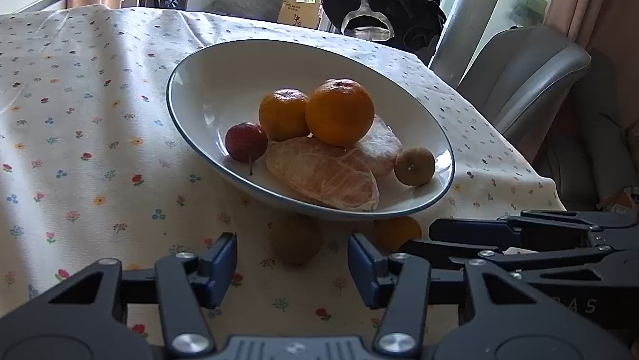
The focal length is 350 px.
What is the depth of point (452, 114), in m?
0.38
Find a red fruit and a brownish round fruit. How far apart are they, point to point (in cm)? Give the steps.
Red fruit: at (246, 141), depth ≈ 21.1 cm
Brownish round fruit: at (414, 164), depth ≈ 21.4 cm
Offset across the image ≈ 10.6 cm
Depth offset = 21.4 - 21.1 = 0.3 cm
Total distance = sqrt(offset across the image^2 + depth offset^2) = sqrt(10.6^2 + 0.3^2) = 10.6 cm
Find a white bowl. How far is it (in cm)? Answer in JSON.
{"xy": [217, 87], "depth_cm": 25.6}
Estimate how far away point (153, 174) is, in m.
0.19
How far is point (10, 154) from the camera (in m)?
0.17
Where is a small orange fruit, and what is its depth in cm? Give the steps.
Position in the image: (341, 109)
Opposite edges: (306, 112), (374, 112)
Span in the image = 374 - 306 = 68 px
Actual span ≈ 4.2 cm
Depth = focal length * actual span / span in the image = 350 * 4.2 / 68 = 21.6 cm
